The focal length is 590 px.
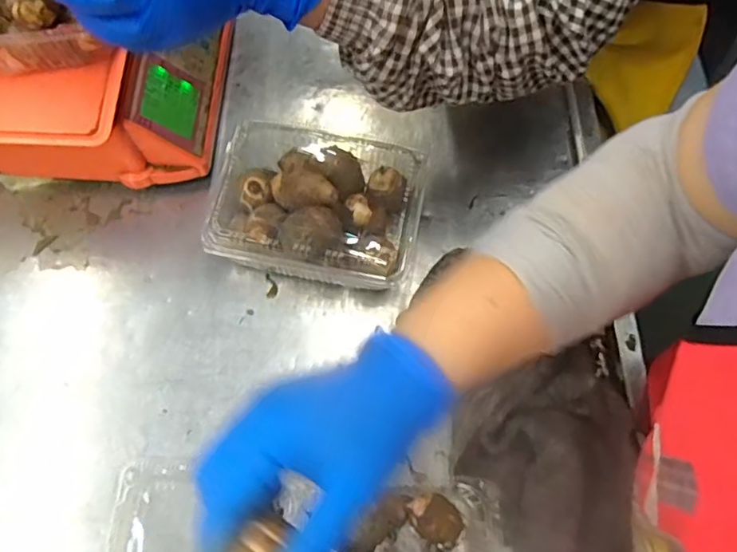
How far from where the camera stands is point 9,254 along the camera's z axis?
1.762 ft

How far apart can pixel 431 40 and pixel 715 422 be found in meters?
0.277

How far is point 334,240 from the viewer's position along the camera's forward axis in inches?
18.68

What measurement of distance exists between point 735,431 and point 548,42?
0.283 metres

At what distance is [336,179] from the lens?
502mm

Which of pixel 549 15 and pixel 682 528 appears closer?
pixel 682 528

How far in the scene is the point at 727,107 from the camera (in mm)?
270

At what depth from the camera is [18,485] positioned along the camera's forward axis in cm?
47.5

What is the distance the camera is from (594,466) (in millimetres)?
448

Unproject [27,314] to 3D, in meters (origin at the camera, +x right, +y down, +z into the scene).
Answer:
(-0.298, 0.034, 0.519)

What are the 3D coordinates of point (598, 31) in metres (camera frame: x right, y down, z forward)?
(0.161, -0.172, 0.416)

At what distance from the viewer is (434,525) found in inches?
17.33

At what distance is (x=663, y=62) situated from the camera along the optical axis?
60.9 centimetres

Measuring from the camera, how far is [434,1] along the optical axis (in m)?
0.376

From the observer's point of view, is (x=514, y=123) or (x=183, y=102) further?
(x=514, y=123)

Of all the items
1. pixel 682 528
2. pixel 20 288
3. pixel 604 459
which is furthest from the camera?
pixel 20 288

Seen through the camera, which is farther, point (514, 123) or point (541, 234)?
point (514, 123)

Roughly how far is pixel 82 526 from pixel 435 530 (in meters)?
0.276

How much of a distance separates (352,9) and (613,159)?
18.9cm

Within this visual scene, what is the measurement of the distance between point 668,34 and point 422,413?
0.502 metres

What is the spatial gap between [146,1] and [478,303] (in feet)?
0.836

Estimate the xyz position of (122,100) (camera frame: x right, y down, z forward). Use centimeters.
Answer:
(-19.6, -13.9, 47.2)

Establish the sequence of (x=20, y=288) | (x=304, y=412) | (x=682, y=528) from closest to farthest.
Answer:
(x=682, y=528) < (x=304, y=412) < (x=20, y=288)
